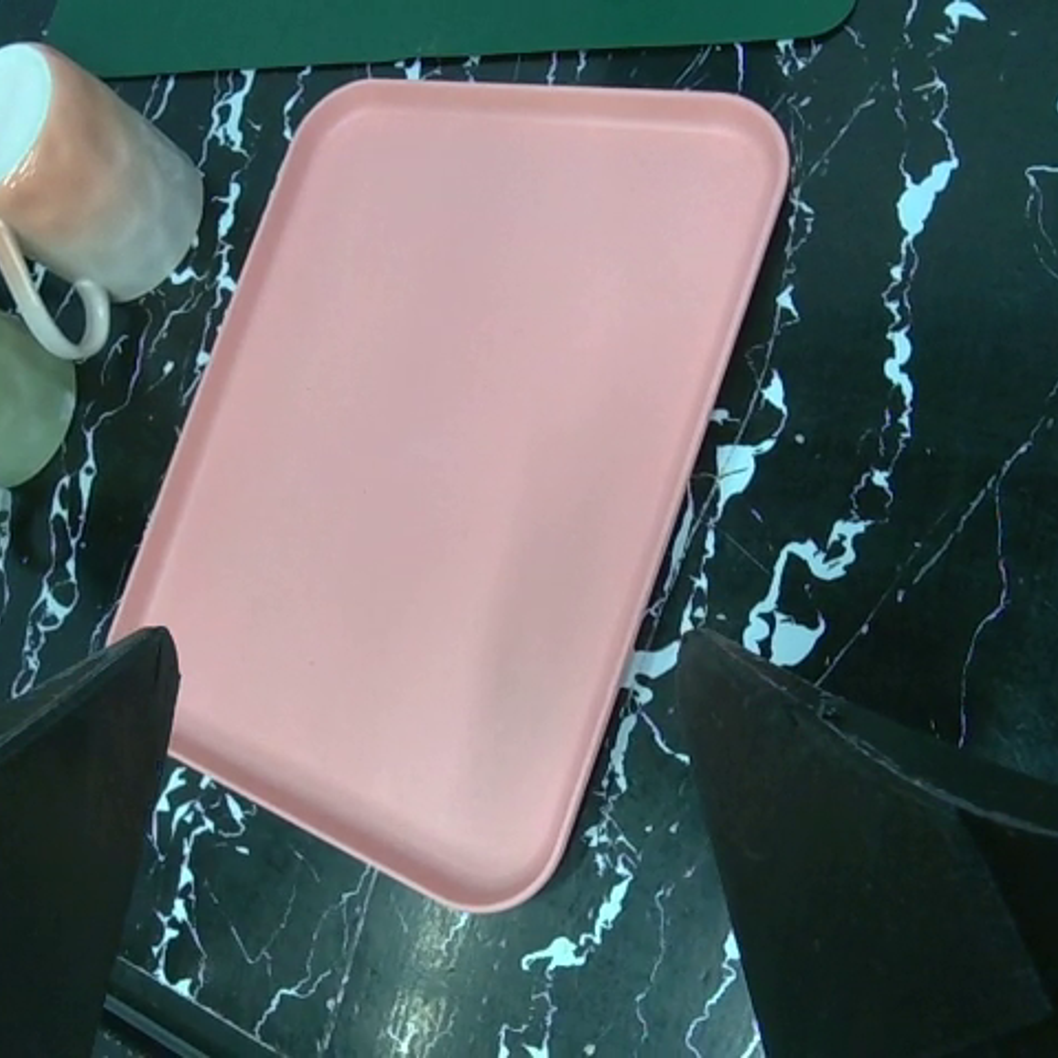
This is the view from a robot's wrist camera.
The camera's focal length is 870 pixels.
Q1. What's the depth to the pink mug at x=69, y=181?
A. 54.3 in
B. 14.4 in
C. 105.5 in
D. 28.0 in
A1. B. 14.4 in

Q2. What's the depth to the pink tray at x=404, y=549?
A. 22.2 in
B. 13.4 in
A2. B. 13.4 in

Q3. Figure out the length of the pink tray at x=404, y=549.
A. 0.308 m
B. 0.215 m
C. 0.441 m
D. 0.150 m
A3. A. 0.308 m

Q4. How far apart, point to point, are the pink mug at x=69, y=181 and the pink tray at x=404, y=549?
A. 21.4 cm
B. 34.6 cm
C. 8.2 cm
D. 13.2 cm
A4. A. 21.4 cm

